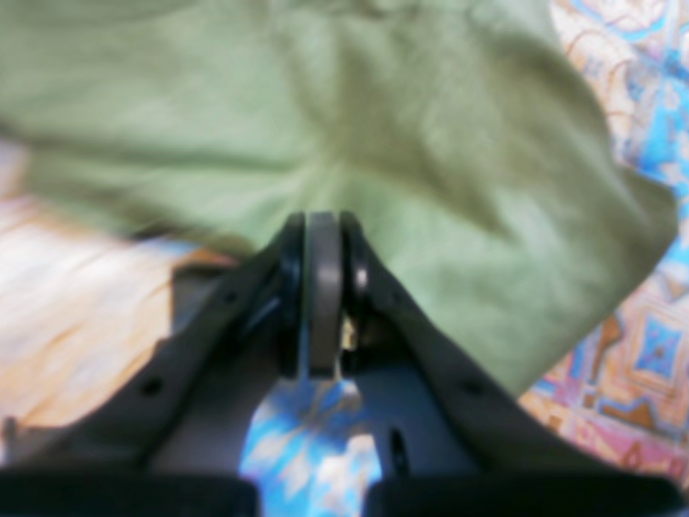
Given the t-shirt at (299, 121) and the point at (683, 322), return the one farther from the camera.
The point at (683, 322).

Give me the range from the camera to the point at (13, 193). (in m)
0.134m.

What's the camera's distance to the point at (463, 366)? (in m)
0.069m.

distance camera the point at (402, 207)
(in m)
0.179m.

